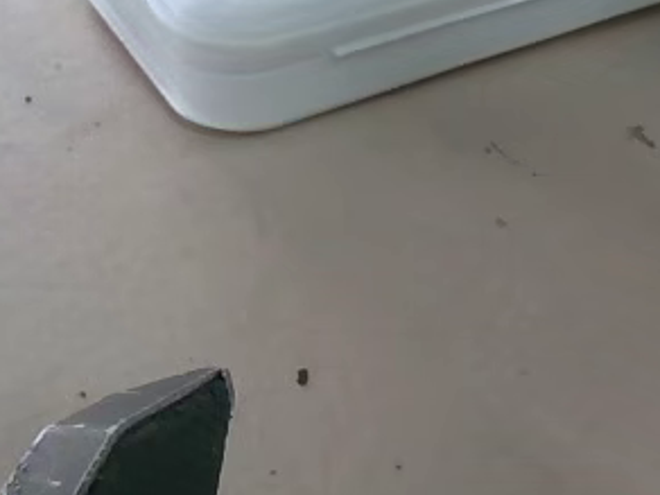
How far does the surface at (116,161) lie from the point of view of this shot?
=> about 7.6 inches
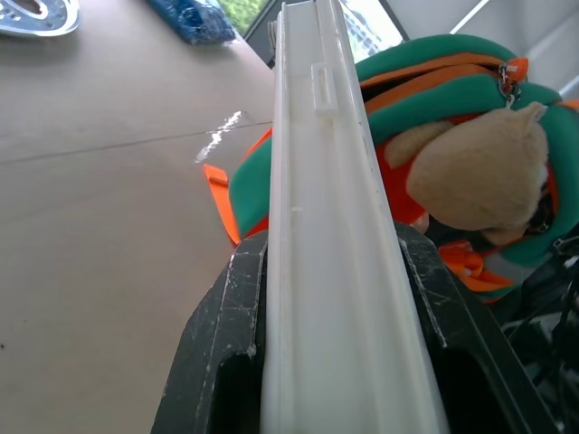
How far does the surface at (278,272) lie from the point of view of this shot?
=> about 2.7 inches
